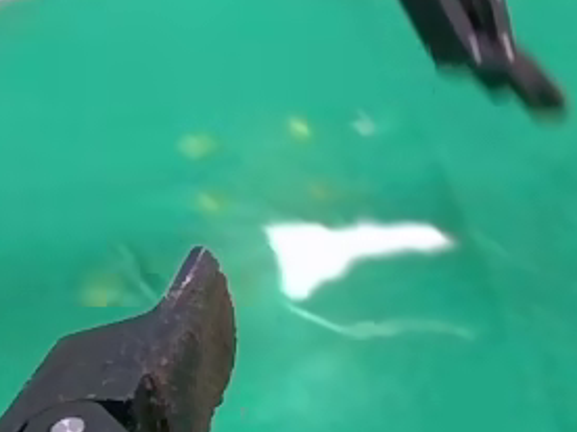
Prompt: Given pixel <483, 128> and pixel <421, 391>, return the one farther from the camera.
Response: Pixel <483, 128>, by depth.

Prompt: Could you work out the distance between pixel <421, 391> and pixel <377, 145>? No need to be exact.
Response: It's about 20 cm.

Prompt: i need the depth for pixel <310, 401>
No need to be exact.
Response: That's 47 cm.

